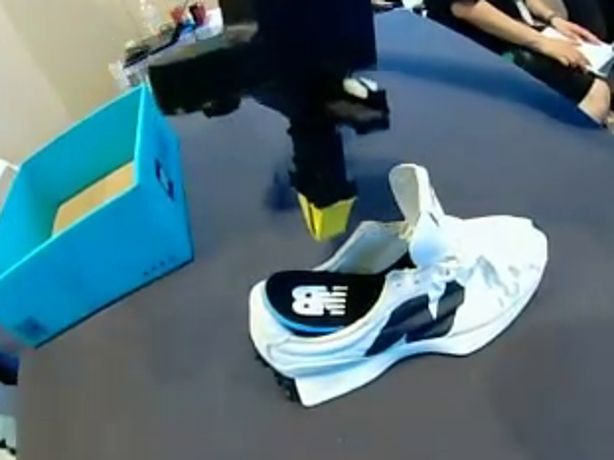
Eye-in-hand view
- camera-to-pixel (222, 38) distance (inches): 7.6
- camera-to-pixel (310, 77) distance (inches): 7.8
- camera-to-pixel (372, 30) distance (inches): 7.9
- camera-to-pixel (486, 58) distance (inches): 29.0
- camera-to-pixel (125, 81) distance (inches): 66.6
- camera-to-pixel (385, 226) distance (inches): 13.7
- pixel (362, 340) depth (from camera) (inches): 12.3
